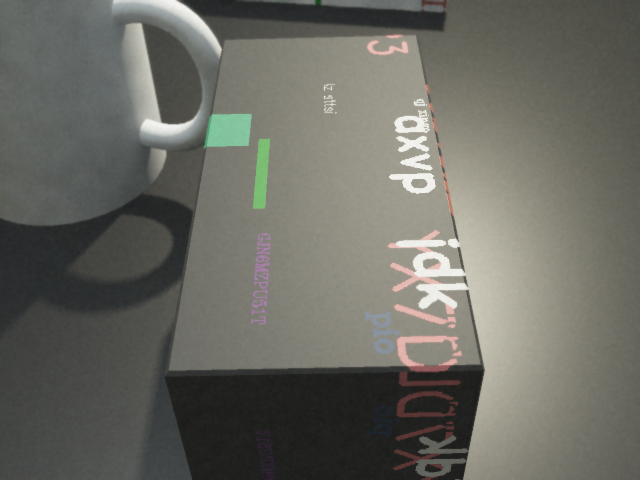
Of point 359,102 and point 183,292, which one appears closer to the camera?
point 183,292

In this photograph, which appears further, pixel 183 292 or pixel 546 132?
pixel 546 132

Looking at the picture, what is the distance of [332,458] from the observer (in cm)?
16.7

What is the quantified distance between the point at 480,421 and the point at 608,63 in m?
0.214

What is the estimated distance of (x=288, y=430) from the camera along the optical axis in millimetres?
160

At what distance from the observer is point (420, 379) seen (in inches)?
5.82

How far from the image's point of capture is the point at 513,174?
303mm

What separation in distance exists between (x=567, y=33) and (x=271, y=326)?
29.1 cm

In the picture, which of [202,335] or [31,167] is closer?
[202,335]

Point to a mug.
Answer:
(88, 104)

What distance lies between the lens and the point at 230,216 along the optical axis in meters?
0.179

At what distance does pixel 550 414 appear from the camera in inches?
8.75

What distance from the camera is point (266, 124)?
0.675ft

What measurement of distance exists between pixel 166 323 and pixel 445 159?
0.132 metres

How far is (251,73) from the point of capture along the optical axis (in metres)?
0.225

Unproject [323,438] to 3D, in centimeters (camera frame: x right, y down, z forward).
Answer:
(0.1, 4.2, 16.2)

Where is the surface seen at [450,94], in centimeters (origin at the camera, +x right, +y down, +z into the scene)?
(5.9, -6.5, 34.6)

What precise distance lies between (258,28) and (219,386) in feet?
0.924
